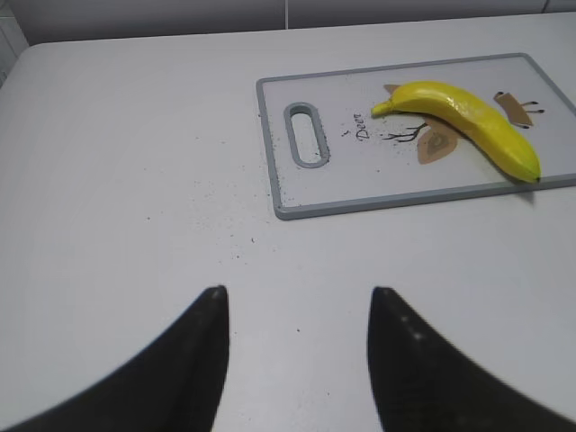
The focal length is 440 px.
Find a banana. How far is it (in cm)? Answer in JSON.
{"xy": [448, 103], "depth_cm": 48.0}
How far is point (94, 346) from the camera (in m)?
0.349
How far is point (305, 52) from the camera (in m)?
0.613
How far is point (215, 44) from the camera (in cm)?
63.1
